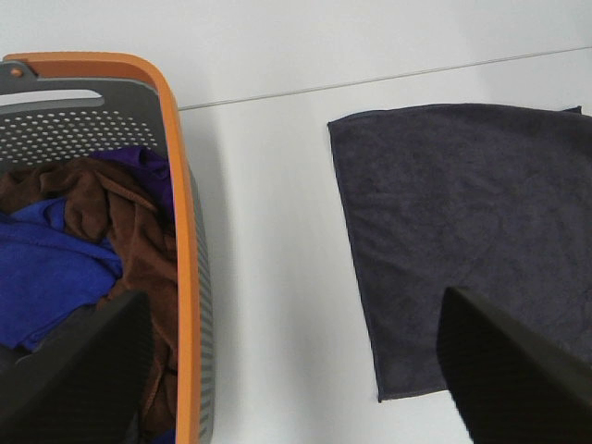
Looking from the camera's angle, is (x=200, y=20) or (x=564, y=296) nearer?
(x=564, y=296)

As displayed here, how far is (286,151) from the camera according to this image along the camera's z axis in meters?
0.567

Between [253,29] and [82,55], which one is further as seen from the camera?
[253,29]

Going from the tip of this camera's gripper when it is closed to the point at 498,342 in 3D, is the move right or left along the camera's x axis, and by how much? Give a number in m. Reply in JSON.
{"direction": "right", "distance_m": 0.041}

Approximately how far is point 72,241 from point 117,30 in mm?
318

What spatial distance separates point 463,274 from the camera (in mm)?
517

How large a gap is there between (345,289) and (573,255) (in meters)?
0.264

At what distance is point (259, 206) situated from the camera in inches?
21.32

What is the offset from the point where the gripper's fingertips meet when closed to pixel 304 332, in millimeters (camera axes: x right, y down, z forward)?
(11, 109, 372)

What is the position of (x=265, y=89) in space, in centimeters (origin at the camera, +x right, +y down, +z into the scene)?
(-3.7, -14.7, 59.7)

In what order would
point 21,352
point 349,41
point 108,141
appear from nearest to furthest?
point 21,352 < point 108,141 < point 349,41

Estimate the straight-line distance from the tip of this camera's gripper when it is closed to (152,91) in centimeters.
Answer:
33.1

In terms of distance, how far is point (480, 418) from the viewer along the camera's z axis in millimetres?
100

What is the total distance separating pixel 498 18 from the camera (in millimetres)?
643

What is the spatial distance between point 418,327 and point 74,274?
0.358 metres

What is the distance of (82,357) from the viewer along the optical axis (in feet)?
0.278

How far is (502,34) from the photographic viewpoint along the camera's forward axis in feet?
2.079

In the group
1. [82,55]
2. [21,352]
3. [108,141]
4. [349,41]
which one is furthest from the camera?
[349,41]

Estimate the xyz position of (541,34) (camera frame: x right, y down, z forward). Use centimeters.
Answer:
(34.1, -23.0, 63.5)

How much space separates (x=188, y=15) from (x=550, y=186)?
0.521m

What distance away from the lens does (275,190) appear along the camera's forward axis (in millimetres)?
549

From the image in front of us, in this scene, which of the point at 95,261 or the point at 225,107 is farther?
the point at 225,107

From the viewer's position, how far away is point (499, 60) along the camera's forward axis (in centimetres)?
62.0

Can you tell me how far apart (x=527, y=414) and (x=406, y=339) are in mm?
431

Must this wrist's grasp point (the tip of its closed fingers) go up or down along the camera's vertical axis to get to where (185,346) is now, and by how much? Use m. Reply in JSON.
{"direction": "down", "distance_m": 0.065}

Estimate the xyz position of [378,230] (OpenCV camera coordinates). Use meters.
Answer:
(0.099, 0.034, 0.532)
